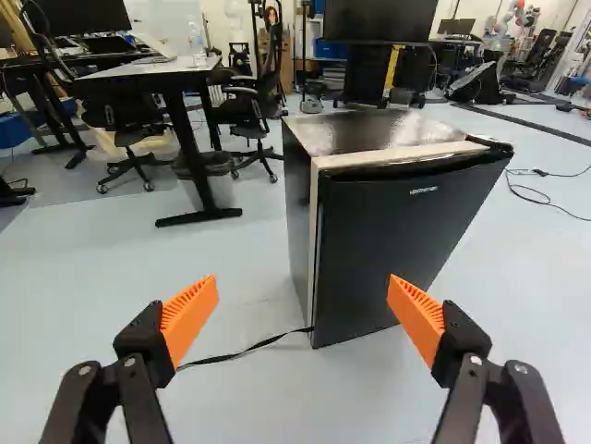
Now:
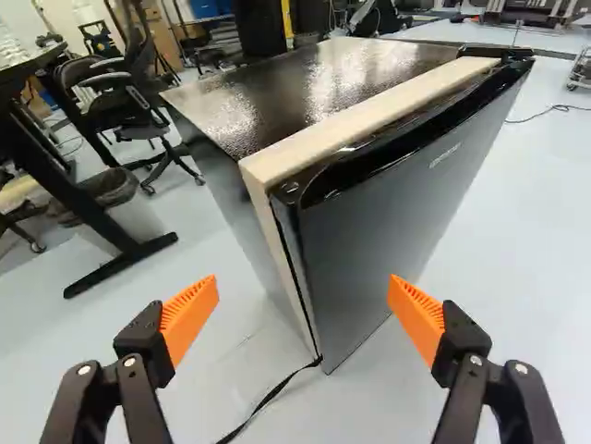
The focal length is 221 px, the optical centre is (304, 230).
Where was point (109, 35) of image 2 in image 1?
[247, 55]
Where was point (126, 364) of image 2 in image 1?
on the gripper
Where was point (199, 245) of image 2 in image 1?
[254, 224]
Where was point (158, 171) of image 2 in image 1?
[246, 163]
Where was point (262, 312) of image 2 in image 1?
[282, 287]
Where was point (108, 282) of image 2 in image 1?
[185, 226]
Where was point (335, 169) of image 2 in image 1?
[352, 173]
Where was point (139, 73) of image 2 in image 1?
[264, 93]
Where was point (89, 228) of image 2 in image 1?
[193, 184]
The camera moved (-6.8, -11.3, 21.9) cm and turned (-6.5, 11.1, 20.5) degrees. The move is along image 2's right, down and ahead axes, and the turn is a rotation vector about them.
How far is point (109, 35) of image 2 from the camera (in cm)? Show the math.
Same point in image 1: (247, 55)
Lens distortion: too large to triangulate
Estimated depth: about 230.9 cm
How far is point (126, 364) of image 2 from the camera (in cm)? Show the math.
Same point in image 1: it moves with the camera, so can't triangulate
Estimated depth: about 10.0 cm
